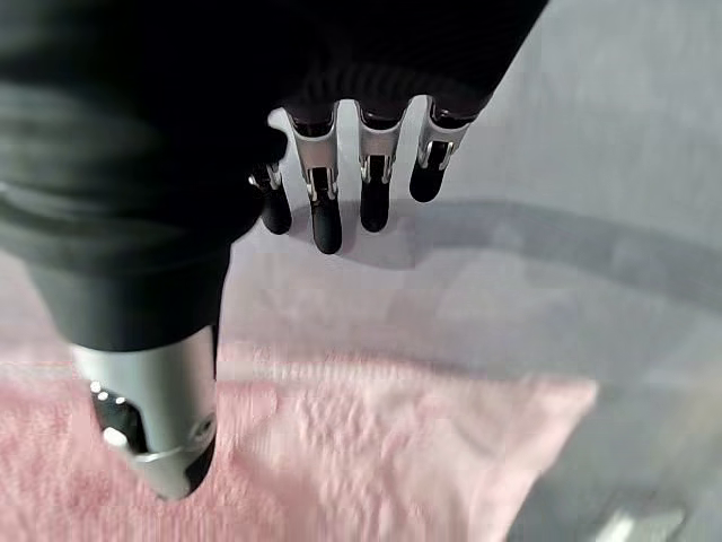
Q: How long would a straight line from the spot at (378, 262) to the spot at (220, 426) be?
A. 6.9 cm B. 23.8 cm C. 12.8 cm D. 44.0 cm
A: C
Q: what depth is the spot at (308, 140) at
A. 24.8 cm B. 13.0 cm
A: B
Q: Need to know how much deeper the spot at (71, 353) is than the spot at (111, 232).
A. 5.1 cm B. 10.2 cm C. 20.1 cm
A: B
